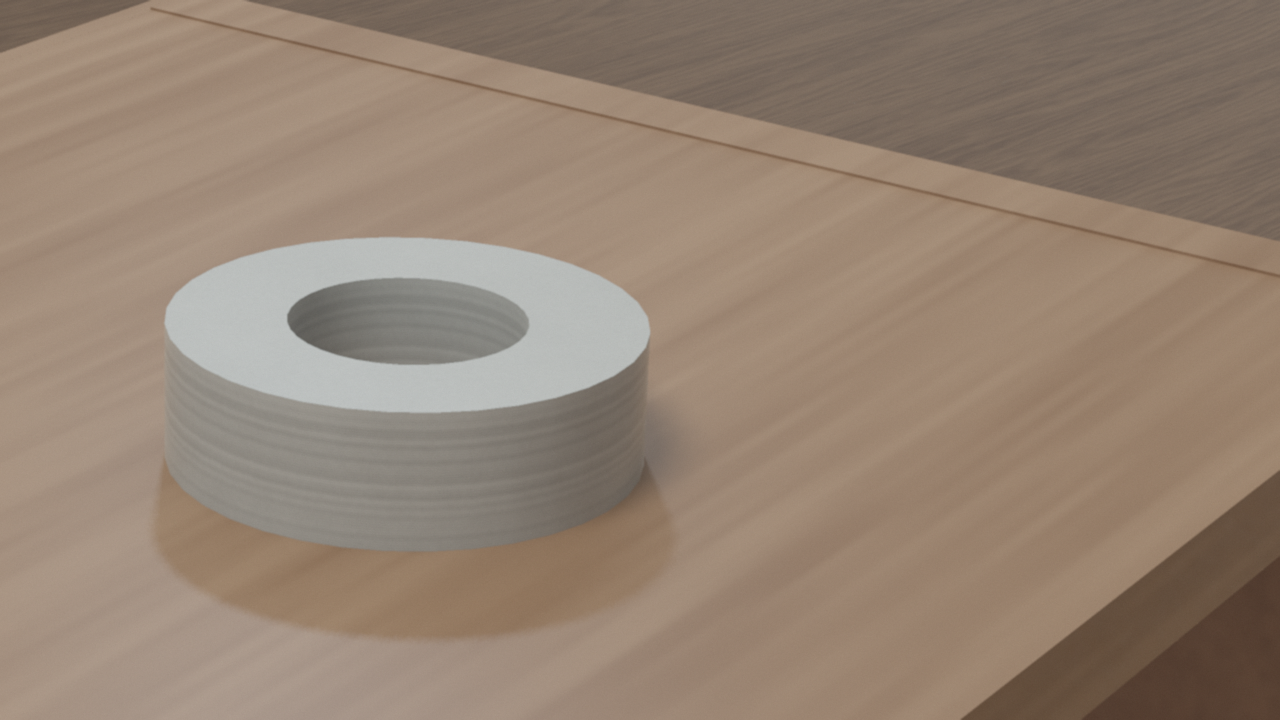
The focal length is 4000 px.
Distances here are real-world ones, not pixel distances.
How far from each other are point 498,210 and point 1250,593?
13.3 cm

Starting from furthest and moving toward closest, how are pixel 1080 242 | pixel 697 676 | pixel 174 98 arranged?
pixel 174 98 → pixel 1080 242 → pixel 697 676

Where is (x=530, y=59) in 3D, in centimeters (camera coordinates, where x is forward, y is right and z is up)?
(395.0, -10.8, 29.7)

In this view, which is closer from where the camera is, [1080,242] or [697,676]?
[697,676]

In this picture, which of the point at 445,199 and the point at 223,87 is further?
the point at 223,87

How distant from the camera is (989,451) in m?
0.54

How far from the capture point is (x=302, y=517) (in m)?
0.51

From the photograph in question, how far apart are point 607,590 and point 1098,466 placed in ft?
0.27

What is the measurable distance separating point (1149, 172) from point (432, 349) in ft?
10.53

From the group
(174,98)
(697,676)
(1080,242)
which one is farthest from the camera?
(174,98)

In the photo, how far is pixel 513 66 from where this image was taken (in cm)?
69.5

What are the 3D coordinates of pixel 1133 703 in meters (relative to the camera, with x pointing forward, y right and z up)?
(0.650, 0.080, -0.056)

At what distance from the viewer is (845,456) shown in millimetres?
540

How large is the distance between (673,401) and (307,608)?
0.09 meters

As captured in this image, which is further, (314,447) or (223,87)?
(223,87)

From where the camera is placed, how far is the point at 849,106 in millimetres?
3855

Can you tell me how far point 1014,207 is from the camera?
2.090 ft

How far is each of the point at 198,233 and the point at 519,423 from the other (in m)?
0.12

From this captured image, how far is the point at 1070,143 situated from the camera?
148.80 inches

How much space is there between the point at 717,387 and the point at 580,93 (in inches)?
5.20

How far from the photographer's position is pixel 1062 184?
3666mm

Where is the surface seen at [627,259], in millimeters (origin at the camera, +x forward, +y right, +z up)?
(608, -2, 15)

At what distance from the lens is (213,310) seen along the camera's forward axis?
0.53 meters
